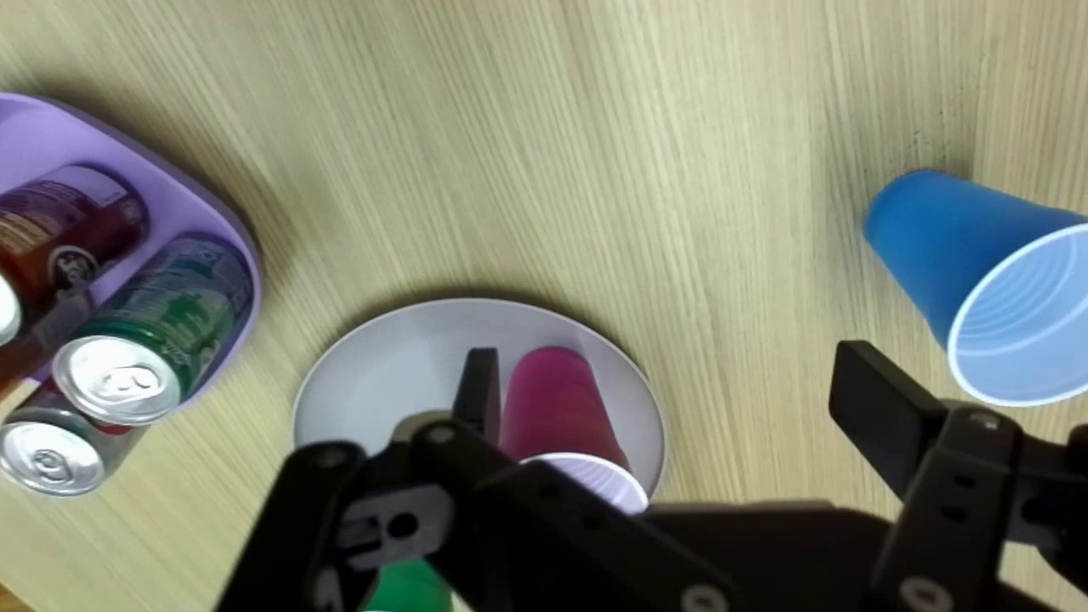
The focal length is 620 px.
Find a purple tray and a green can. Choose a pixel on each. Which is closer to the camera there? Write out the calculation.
Purple tray: pixel (54, 137), depth: about 34.3 cm
Green can: pixel (141, 355), depth: about 28.9 cm
Comparison: 28.9 < 34.3
Closer: green can
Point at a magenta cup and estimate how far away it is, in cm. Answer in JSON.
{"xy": [557, 432], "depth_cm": 31.3}
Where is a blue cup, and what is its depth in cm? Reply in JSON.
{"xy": [983, 252], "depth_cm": 27.1}
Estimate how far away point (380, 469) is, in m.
0.114
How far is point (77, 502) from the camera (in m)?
0.491
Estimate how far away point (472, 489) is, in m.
0.097
